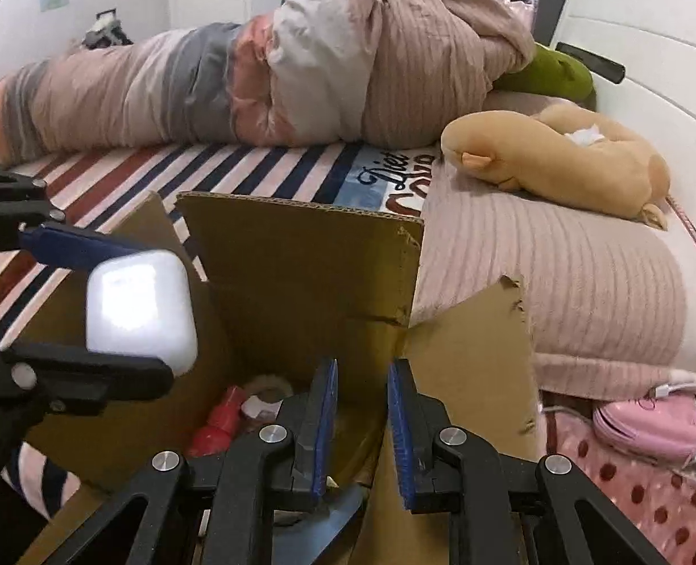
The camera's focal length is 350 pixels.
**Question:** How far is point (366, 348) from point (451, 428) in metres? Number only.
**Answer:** 0.13

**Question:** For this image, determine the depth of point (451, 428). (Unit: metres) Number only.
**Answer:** 0.08

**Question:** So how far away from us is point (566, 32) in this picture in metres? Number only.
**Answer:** 0.81

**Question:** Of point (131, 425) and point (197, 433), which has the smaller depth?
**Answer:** point (131, 425)

